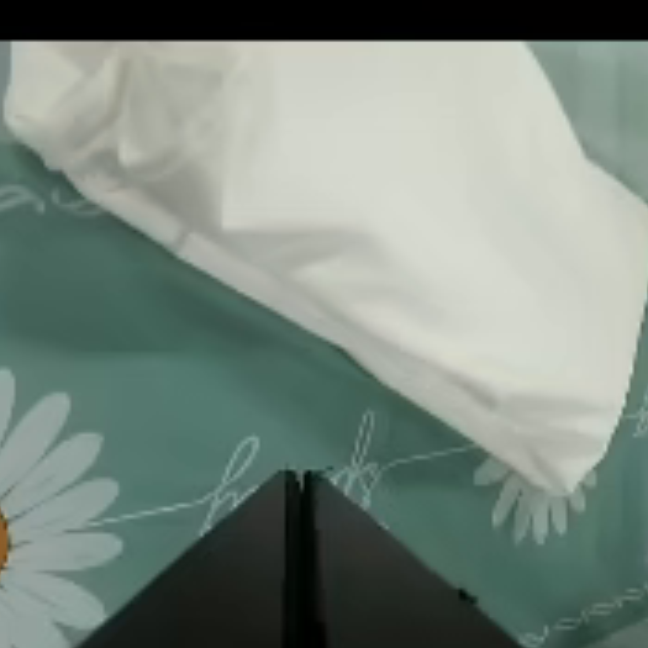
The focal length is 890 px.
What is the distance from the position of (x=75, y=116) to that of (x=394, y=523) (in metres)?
0.224

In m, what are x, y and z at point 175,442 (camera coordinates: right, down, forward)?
(-0.056, 0.045, 0.334)

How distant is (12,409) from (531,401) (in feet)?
0.765

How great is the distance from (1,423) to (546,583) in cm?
31.5

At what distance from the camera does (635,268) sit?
0.469 metres

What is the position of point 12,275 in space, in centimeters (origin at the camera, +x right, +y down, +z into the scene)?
(-10.4, -1.6, 29.6)

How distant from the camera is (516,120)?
1.351ft

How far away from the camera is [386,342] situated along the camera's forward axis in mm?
375

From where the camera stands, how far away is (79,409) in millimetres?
309

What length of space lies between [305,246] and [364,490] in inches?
4.71

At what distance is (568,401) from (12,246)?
26.3 centimetres

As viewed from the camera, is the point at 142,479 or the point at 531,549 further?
the point at 531,549

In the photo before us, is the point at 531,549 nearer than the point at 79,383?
No

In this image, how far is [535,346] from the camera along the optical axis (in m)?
0.410

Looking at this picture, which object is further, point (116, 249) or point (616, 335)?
point (616, 335)

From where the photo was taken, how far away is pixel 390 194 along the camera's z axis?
0.354 meters

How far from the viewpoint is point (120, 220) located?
324 mm

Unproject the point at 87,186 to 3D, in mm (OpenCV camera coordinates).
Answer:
(-82, -47, 310)

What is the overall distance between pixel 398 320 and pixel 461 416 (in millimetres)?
74

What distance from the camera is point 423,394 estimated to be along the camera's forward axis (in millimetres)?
402

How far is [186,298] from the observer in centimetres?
34.0
